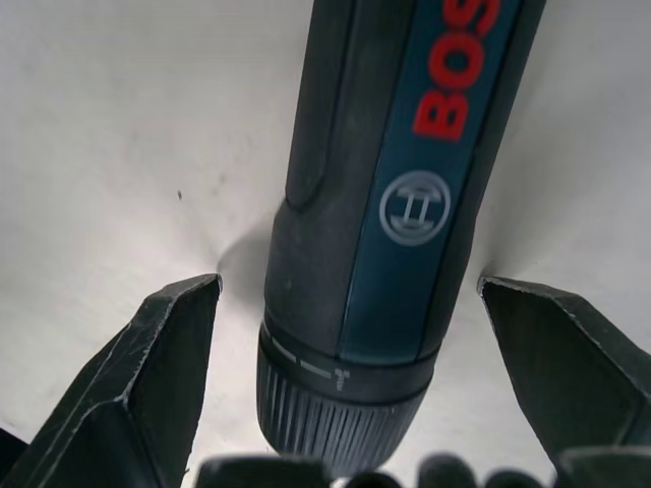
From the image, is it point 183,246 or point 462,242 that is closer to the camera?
point 462,242

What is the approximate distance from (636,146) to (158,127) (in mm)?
105

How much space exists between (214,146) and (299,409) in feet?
0.199

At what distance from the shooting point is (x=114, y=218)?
3.98 inches

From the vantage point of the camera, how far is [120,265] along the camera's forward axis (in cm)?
10.6

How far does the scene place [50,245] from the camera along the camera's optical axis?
105 millimetres

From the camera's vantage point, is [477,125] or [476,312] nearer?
[477,125]

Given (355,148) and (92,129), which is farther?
(92,129)

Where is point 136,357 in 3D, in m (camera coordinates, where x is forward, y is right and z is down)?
(0.063, -0.031, 0.018)

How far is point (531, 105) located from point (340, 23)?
1.76 inches

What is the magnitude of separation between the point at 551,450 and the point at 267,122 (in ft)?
0.293

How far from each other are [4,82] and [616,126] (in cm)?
13.5

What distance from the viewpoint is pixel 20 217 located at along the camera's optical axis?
0.337 feet

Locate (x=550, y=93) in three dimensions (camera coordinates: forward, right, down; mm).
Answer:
(81, 45, -30)

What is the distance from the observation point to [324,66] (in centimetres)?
6.6

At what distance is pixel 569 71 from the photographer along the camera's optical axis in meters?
0.079

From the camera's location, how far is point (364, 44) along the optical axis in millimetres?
61

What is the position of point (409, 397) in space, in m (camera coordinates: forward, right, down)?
(0.082, 0.016, 0.032)

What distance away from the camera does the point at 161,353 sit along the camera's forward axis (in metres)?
0.067

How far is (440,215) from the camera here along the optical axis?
0.067m

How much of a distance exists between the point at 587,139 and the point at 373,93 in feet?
0.174
